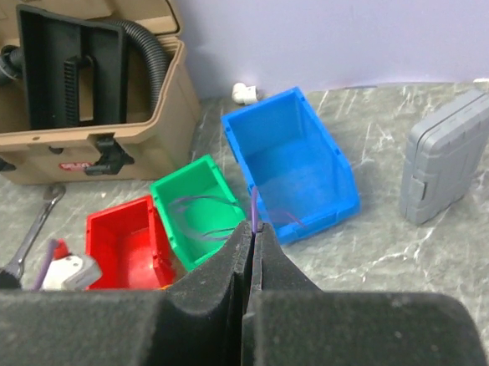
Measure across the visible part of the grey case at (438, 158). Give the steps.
Real size ≈ 21.0 cm
Opposite edges: (413, 222), (466, 92)
Size in pixels = sqrt((466 - 413)^2 + (222 - 92)^2) = 140 px
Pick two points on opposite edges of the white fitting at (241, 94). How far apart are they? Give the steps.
Real size ≈ 6.2 cm
Opposite edges: (231, 94), (258, 94)
Size in pixels = 258 - 231 = 27 px
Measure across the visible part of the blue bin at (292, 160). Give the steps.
Real size ≈ 25.1 cm
Opposite edges: (264, 100), (322, 229)
Size in pixels = sqrt((322 - 264)^2 + (229 - 100)^2) = 141 px
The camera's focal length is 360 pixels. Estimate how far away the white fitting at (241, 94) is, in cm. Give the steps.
Depth = focal length * real size / size in pixels = 360 * 6.2 / 27 = 82.7 cm
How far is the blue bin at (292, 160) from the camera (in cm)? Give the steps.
Depth = focal length * real size / size in pixels = 360 * 25.1 / 141 = 64.1 cm
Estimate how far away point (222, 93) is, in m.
0.86
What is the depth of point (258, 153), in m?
0.73
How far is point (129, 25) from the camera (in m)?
0.67
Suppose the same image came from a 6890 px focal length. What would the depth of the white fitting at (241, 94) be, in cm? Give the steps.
Depth = focal length * real size / size in pixels = 6890 * 6.2 / 27 = 1582.1 cm
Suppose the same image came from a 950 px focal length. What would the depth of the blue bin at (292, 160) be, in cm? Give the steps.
Depth = focal length * real size / size in pixels = 950 * 25.1 / 141 = 169.1 cm
